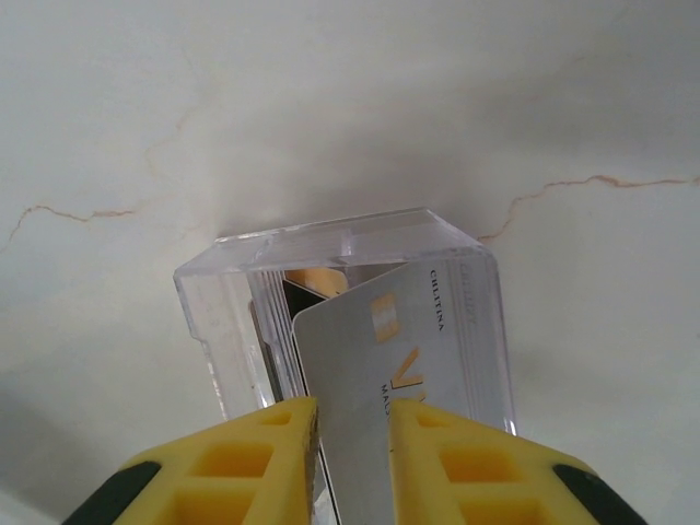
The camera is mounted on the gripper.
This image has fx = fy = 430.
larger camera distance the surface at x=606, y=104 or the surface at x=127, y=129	the surface at x=127, y=129
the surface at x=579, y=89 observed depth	5.0 in
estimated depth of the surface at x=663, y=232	5.1 in
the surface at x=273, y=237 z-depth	6.7 in
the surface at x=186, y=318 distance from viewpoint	7.9 in
